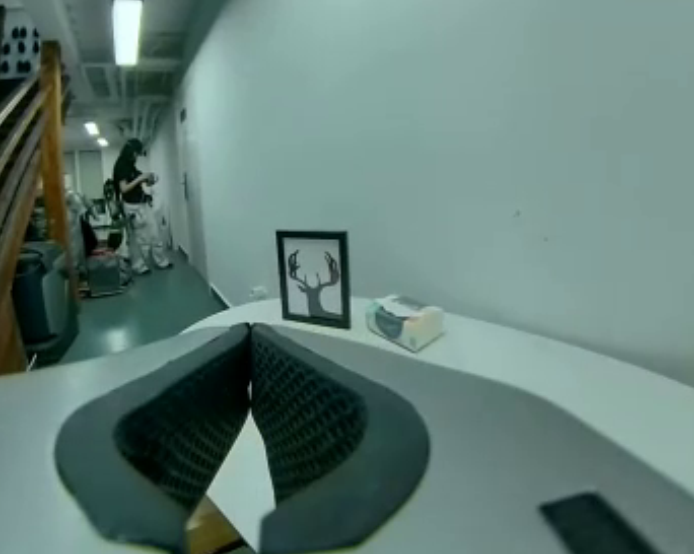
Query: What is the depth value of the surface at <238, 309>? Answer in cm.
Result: About 74 centimetres.
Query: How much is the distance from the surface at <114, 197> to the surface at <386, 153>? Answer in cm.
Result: About 346 centimetres.
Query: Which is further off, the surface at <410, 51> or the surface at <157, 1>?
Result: The surface at <157, 1>.
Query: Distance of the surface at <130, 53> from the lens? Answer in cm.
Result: About 166 centimetres.
